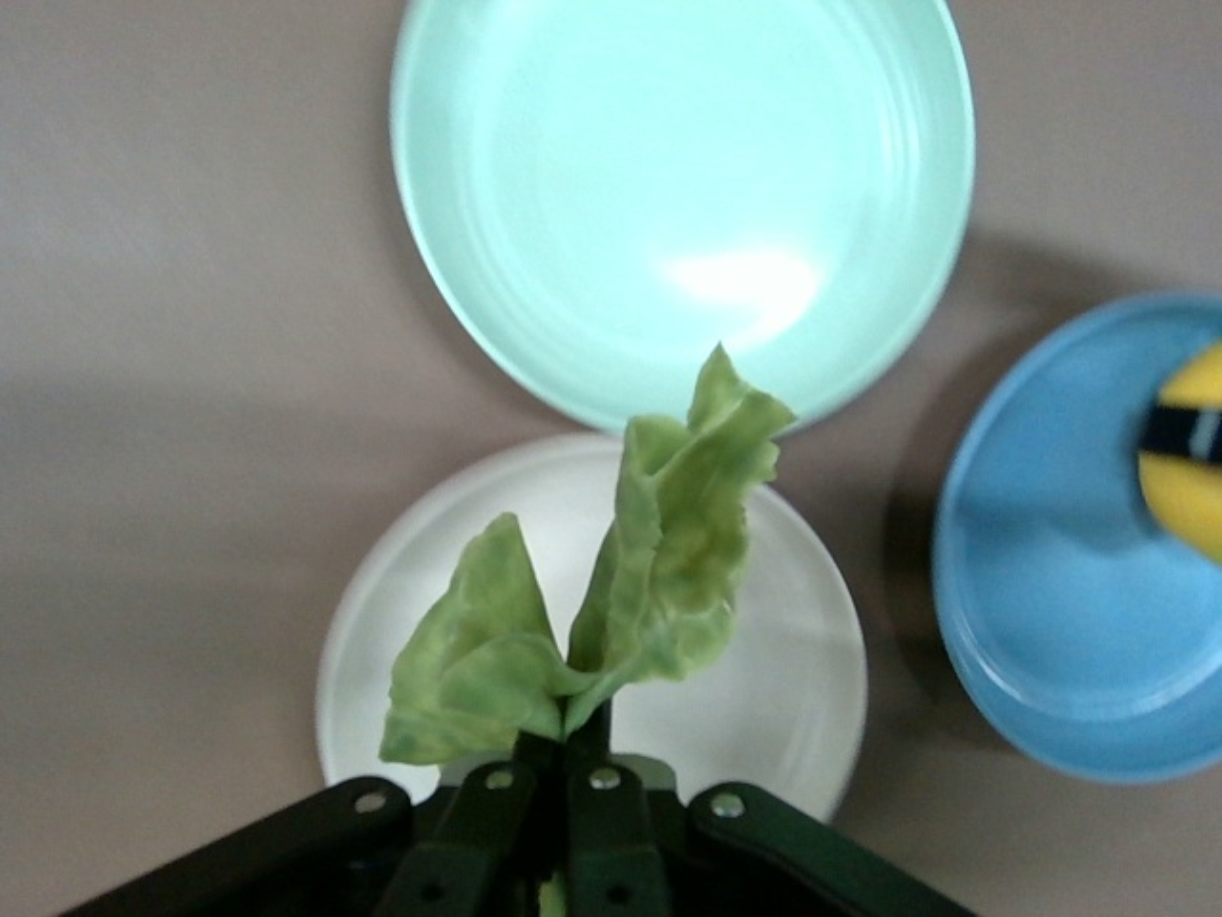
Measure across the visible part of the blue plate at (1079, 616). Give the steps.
Physical size ≈ 17.9 cm
Edge pixels: (1077, 319), (1077, 774)
Apparent size = 774 - 319 = 455 px
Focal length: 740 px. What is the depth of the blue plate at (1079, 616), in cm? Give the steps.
Distance = focal length × physical size / apparent size = 740 × 17.9 / 455 = 29.1 cm
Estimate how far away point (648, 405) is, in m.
0.26
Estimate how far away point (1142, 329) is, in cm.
28.6
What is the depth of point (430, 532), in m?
0.25
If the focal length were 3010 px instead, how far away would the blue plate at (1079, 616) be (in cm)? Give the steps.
Distance = focal length × physical size / apparent size = 3010 × 17.9 / 455 = 118.4 cm
